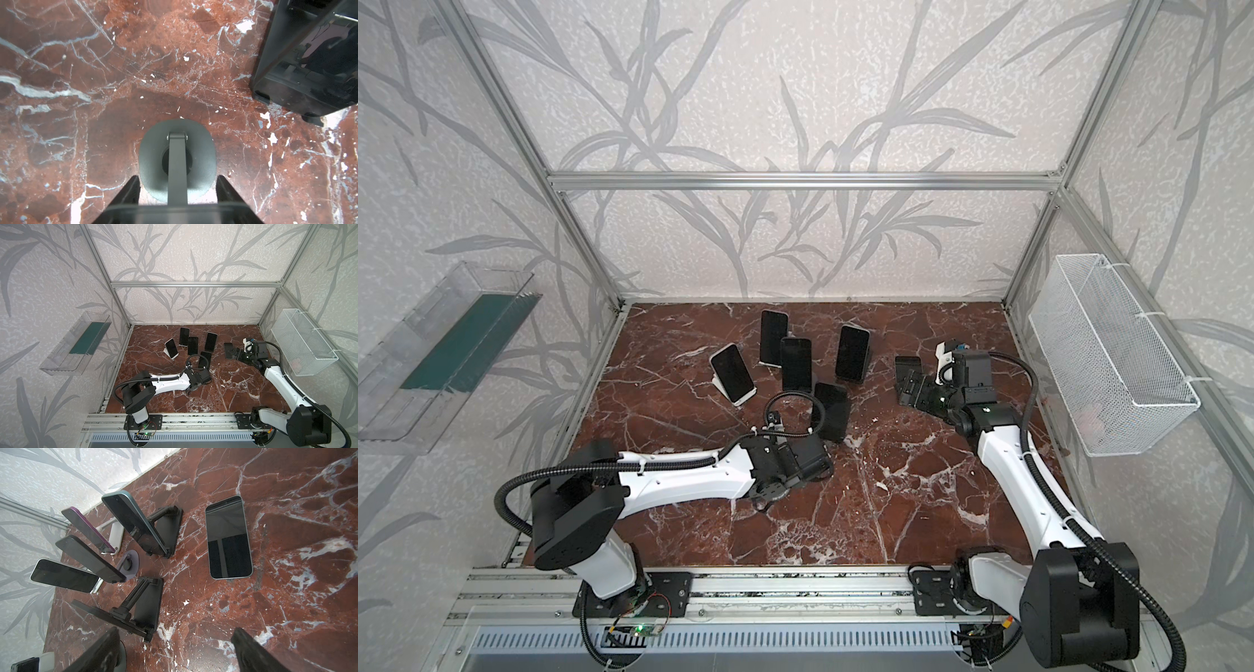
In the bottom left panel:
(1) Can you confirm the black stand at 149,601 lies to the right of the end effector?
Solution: No.
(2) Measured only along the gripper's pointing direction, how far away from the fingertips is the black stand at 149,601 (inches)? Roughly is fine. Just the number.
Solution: 7
